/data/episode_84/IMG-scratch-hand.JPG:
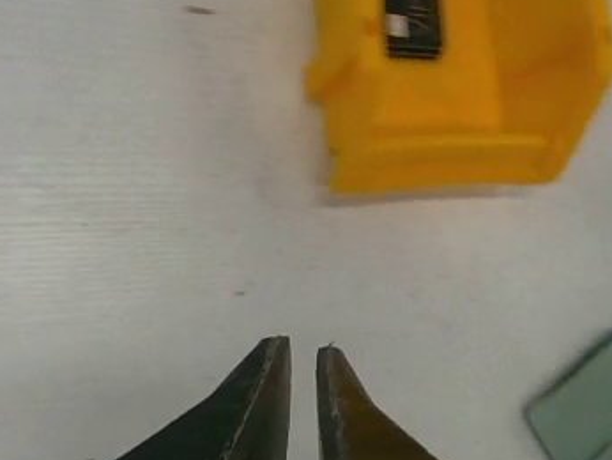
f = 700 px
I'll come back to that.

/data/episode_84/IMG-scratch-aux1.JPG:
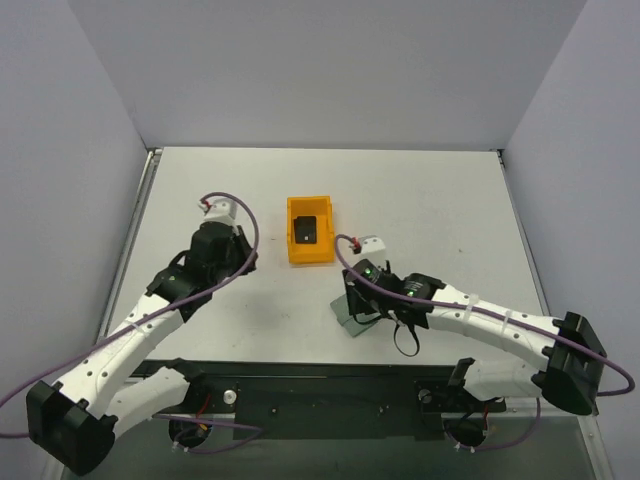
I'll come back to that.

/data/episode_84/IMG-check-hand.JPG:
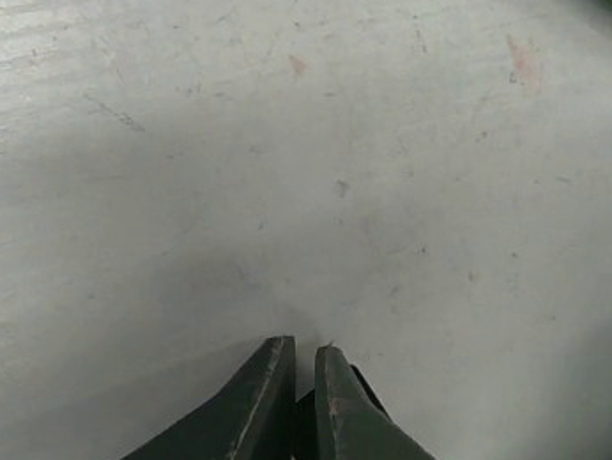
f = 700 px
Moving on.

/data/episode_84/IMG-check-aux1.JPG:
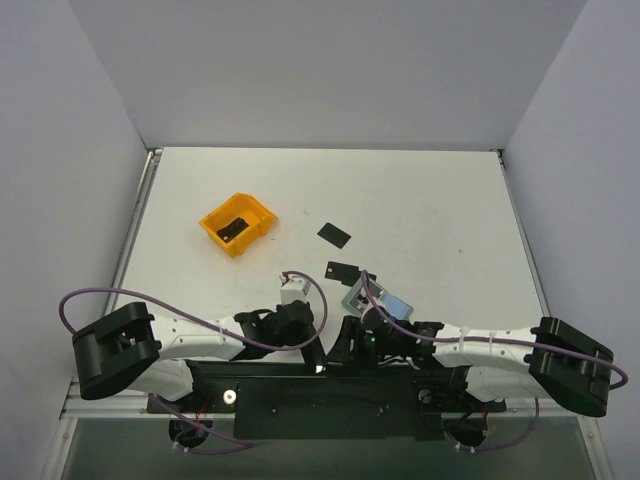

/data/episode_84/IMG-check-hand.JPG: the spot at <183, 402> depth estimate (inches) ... 5.7
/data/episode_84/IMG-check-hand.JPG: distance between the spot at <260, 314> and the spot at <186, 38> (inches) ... 2.3
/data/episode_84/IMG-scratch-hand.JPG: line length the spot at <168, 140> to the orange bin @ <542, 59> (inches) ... 7.1
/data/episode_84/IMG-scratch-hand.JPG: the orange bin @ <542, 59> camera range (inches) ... 13.3
